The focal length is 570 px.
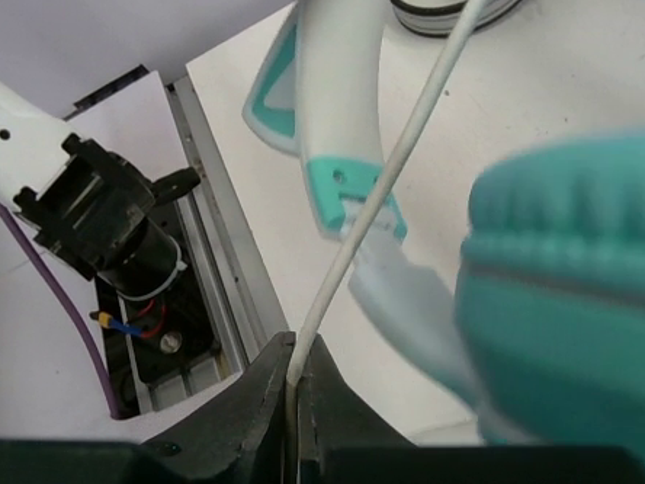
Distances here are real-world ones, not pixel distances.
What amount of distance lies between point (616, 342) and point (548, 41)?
0.50 m

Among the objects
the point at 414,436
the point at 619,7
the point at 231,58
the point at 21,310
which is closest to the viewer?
the point at 414,436

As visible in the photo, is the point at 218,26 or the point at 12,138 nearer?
the point at 12,138

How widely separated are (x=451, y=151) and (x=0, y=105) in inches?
12.84

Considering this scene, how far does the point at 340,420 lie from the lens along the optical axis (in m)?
0.09

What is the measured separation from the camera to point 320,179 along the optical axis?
160 millimetres

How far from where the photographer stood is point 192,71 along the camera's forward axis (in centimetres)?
66.5

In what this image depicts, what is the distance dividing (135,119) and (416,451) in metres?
0.67

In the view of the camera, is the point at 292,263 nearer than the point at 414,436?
No

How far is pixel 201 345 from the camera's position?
44.0 cm

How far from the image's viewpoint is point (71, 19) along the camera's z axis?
627 millimetres

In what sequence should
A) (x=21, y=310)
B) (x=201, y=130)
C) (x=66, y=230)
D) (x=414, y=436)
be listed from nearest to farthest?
(x=414, y=436)
(x=66, y=230)
(x=21, y=310)
(x=201, y=130)

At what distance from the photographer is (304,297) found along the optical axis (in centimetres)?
44.0

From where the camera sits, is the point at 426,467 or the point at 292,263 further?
the point at 292,263

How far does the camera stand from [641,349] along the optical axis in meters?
0.07

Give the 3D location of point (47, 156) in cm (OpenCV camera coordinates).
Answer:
(-17.9, -5.5, 37.3)

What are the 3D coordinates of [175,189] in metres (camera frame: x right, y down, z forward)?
(-0.120, -0.042, 0.467)

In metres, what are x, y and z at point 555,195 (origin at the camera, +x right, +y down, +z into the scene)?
(0.030, -0.006, 0.075)

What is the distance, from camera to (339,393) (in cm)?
10.0

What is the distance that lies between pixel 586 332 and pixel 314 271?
0.38 meters

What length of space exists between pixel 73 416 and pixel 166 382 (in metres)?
0.09

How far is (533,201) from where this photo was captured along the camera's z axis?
0.08 meters

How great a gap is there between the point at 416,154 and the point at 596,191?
421 millimetres
